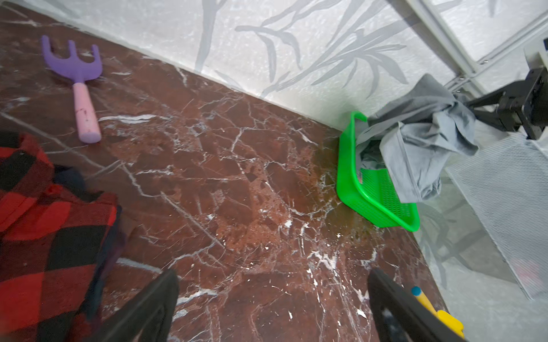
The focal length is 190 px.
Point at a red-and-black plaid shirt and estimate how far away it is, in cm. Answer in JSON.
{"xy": [56, 223], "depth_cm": 19.7}
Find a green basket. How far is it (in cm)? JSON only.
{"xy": [372, 208], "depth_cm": 53.0}
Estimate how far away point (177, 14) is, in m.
0.430
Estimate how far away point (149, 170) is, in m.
0.335
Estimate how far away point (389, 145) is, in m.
0.378
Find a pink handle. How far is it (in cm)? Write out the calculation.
Pixel: (86, 119)
Opposite edges: (79, 82), (91, 143)
Size in pixels = sqrt((91 - 79)**2 + (143 - 82)**2) = 62 px
Real size ~ 10.5 cm
Distance from the camera = focal length * real size / size in pixels = 190 * 10.5 / 62 = 32.2 cm
